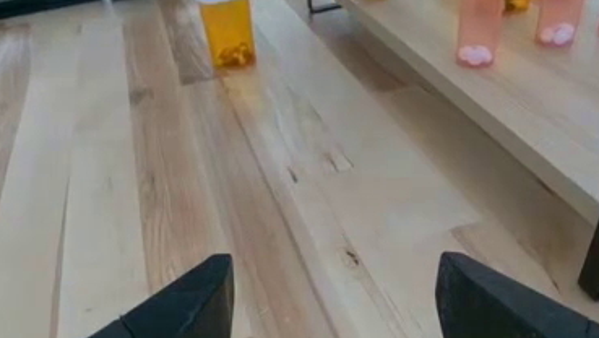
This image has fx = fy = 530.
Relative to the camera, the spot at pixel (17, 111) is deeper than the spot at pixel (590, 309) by 203 millimeters.
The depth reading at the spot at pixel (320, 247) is 273 millimeters.
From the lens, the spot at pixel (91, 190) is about 332 millimeters away.
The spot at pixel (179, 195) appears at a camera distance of 319 millimeters.
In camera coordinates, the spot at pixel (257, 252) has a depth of 275 millimeters.
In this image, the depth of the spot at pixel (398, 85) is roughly 405 millimeters.
